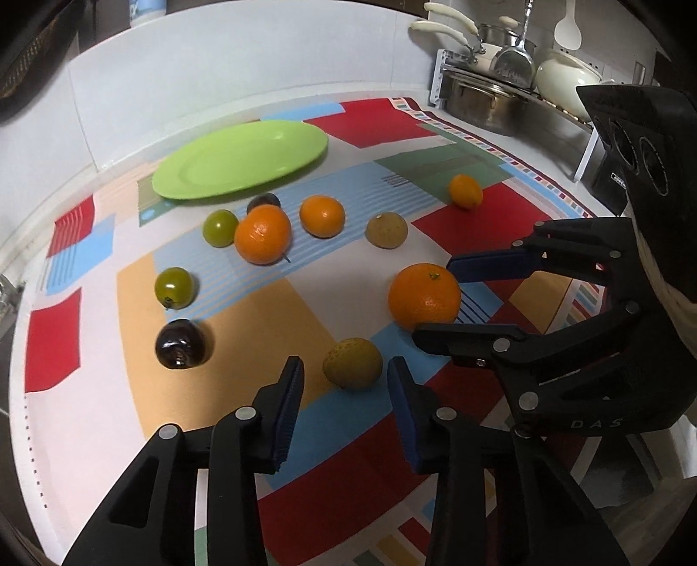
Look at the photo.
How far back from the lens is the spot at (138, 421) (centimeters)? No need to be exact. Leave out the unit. 11
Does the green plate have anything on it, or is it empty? The green plate is empty.
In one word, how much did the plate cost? Unknown
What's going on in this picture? Black gripper jaws reach over a colourful patterned tablecloth scattered with orange, green, brownish and dark round fruits, with a green plate and some cookware behind them.
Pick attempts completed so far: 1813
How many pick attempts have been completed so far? 1813 pick attempts
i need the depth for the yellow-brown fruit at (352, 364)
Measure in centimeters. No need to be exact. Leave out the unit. 12
